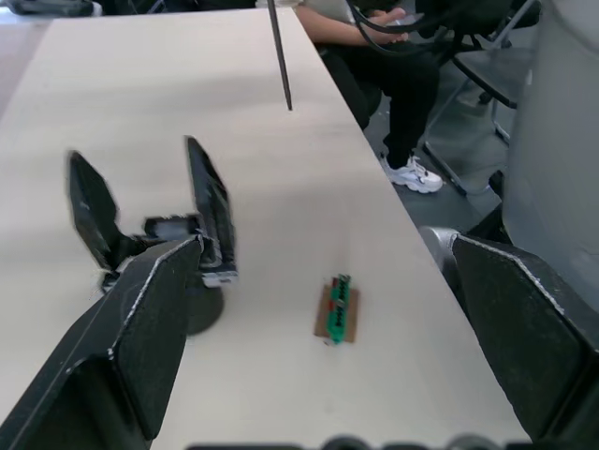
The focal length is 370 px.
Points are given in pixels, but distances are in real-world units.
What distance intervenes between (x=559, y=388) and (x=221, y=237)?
6.41 inches

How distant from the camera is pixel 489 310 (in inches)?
3.26

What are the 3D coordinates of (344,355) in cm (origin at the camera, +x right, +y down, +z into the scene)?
(3.0, 8.7, 24.0)

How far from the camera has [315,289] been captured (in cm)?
27.2

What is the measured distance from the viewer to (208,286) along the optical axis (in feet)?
0.699

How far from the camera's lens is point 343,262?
288 mm

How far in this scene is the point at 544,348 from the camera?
0.215 ft

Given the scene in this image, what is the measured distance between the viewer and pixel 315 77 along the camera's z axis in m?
0.472

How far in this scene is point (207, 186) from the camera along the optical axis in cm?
17.8

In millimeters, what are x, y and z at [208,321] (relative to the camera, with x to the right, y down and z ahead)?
(-60, 67, 248)

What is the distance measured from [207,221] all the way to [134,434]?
0.423 feet

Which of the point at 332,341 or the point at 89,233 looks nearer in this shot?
the point at 89,233

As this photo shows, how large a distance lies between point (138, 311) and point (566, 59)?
0.778 ft

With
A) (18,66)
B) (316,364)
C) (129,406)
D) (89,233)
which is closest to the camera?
(129,406)

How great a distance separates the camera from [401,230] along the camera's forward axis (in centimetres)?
31.0

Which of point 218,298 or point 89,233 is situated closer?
point 89,233
